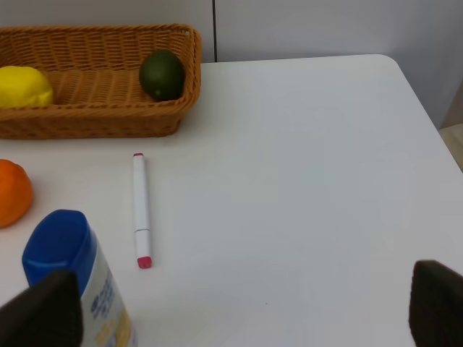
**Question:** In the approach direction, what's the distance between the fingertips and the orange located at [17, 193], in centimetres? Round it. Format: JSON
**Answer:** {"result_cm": 30}

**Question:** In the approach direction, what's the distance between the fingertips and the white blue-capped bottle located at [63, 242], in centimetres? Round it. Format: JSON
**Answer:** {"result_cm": 12}

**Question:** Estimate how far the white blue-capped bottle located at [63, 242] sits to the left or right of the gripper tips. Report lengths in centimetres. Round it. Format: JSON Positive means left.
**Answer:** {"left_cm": 10}

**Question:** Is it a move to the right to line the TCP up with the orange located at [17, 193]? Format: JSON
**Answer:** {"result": false}

